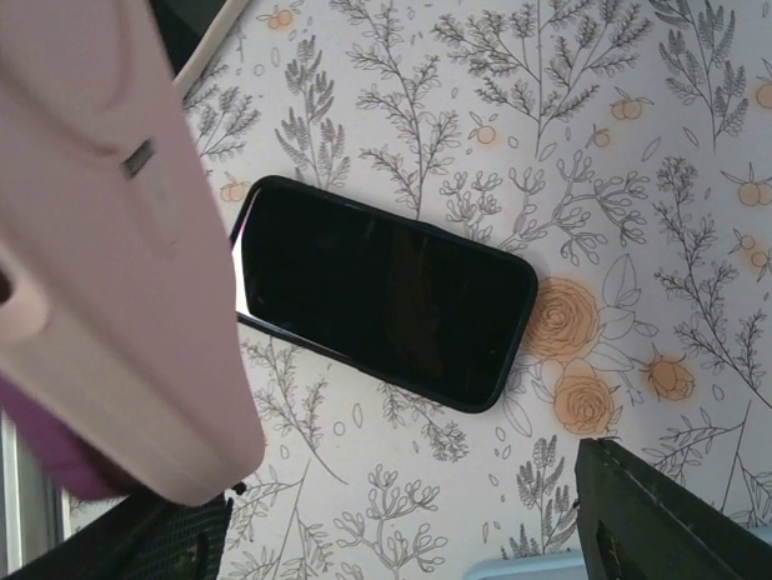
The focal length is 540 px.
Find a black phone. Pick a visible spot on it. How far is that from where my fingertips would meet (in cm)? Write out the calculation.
Where the fingertips would meet: pixel (407, 475), depth: about 9.5 cm
Black phone: pixel (374, 289), depth: about 25.7 cm
Ahead = object depth - fingertip depth = 25.7 - 9.5 = 16.2 cm
Right of the fingertips: about -1.3 cm
Down from the fingertips: about -3.2 cm
Distance = sqrt(ahead^2 + right^2 + down^2) = sqrt(16.2^2 + (-1.3)^2 + (-3.2)^2) = 16.6 cm
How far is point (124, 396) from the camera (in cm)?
6.2
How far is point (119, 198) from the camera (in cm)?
7.8
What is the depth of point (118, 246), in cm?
7.1
